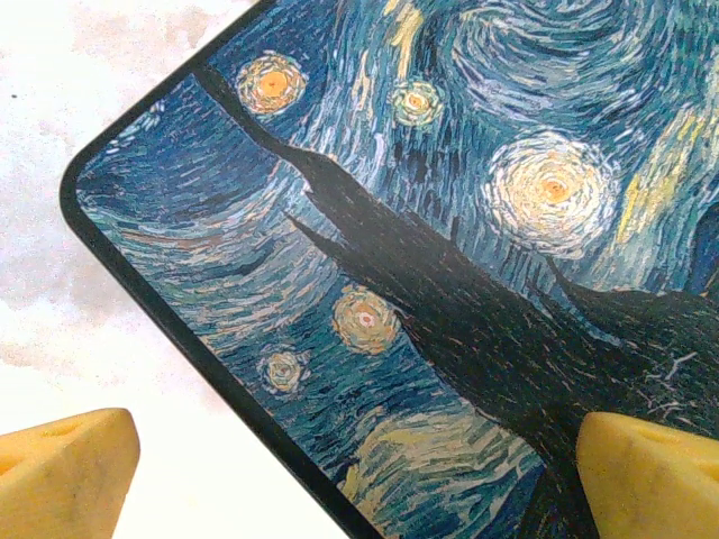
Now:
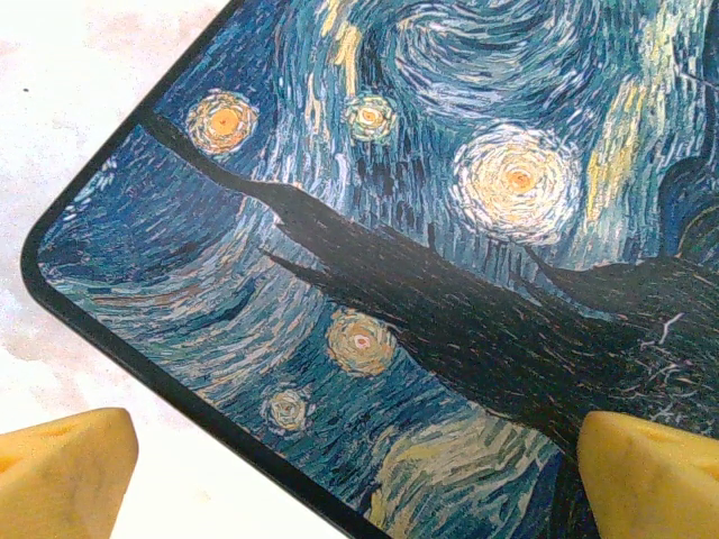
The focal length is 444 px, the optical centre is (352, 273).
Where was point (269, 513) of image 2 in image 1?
[245, 520]
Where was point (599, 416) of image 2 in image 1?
on the gripper
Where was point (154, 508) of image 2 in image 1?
[133, 514]
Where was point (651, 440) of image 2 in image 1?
on the gripper
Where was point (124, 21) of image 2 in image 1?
[102, 27]
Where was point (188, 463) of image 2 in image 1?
[166, 469]
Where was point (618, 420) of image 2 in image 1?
on the gripper
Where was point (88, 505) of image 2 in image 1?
on the gripper
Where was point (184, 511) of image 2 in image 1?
[163, 517]
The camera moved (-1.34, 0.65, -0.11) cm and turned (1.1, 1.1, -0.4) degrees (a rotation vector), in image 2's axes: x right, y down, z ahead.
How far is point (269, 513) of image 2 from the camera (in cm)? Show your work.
Match in image 1: (245, 520)
Lens distortion: small
Without the rotation = (245, 520) rotated by (-1.1, -1.1, 0.4) degrees = (233, 532)
Disparity in x = 233 − 269 = -36 px
Pixels from centre = 233 − 352 = -119 px
Depth = (focal length × move right − pixels from centre × move ahead) ÷ disparity = (444 × (-1.34) − (-119) × (-0.11)) ÷ (-36) = (-594.96 − 13.09) ÷ (-36) = -608.05 ÷ (-36) = 16.9 cm
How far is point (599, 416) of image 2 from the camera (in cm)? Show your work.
Match in image 1: it moves with the camera, so can't triangulate
Depth by eye ≈ 8.9 cm
